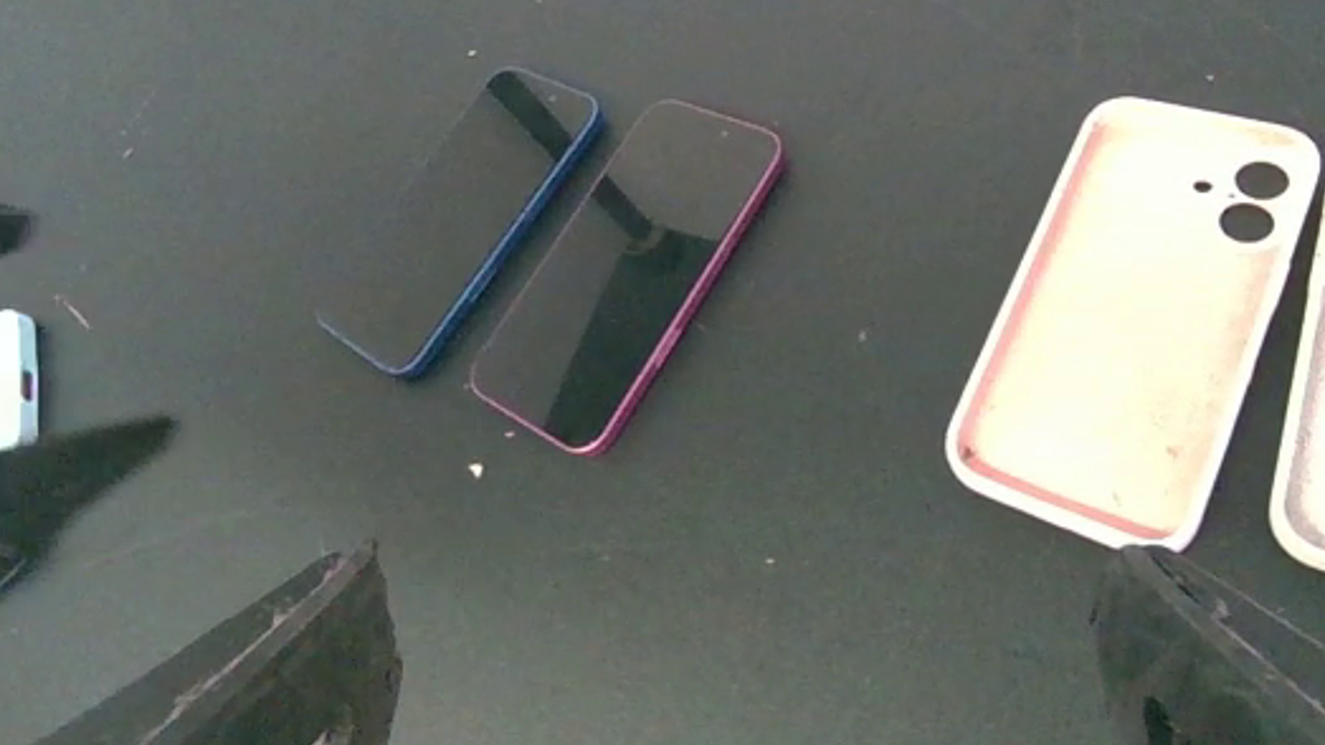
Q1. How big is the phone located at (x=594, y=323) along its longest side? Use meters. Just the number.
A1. 0.145

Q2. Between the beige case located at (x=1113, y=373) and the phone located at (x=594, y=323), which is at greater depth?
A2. phone

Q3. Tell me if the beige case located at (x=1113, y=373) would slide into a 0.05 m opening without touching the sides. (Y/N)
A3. N

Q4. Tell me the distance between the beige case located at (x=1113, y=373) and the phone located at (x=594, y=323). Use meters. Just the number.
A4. 0.186

